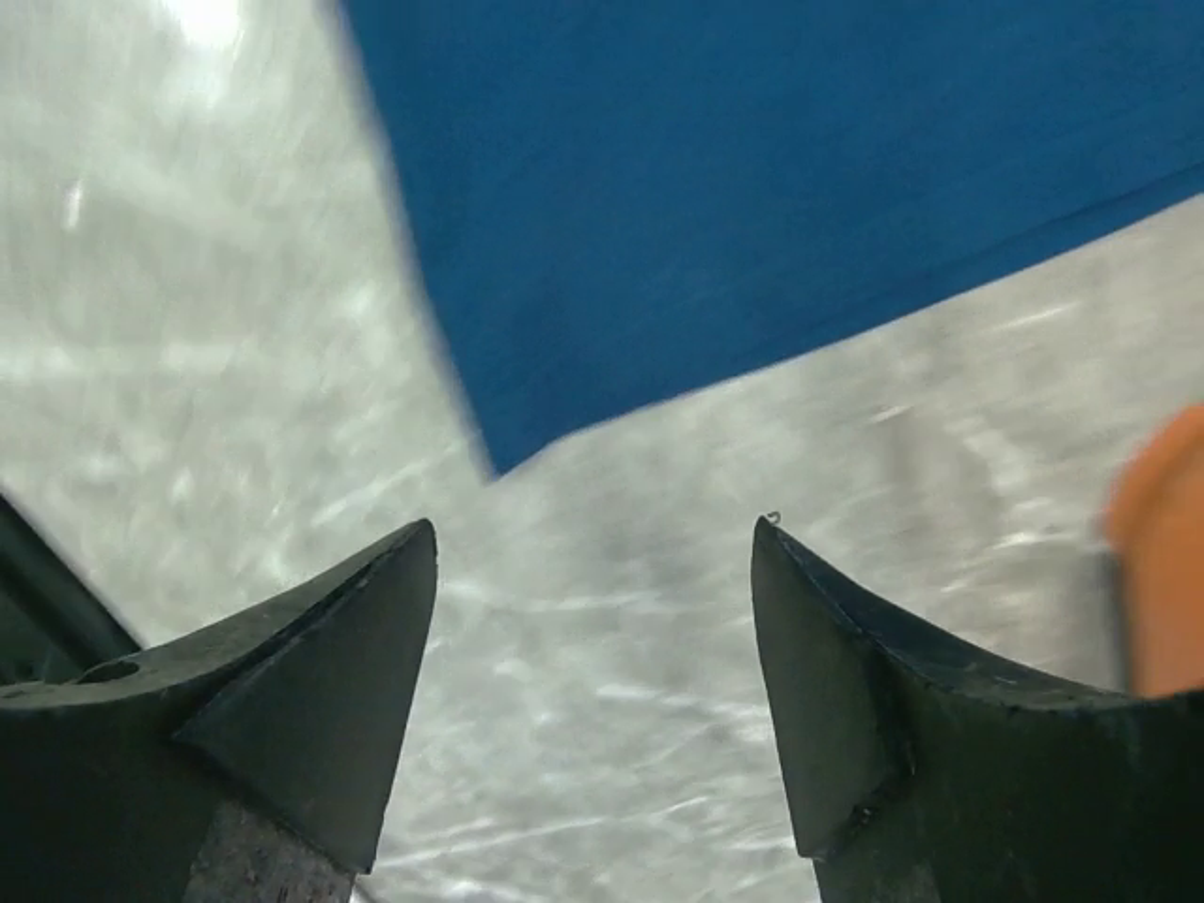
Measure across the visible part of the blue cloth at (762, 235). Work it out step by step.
Real size ~ 22.7 cm
Edges: (412, 235), (1103, 235)
Size in pixels = 1103 - 412 = 691 px
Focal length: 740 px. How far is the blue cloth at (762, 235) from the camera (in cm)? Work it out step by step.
Depth = focal length * real size / size in pixels = 740 * 22.7 / 691 = 24.3 cm
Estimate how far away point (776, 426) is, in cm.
26.2
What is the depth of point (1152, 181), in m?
0.24
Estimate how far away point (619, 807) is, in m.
0.33
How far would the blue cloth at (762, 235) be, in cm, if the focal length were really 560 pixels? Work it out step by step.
Depth = focal length * real size / size in pixels = 560 * 22.7 / 691 = 18.4 cm
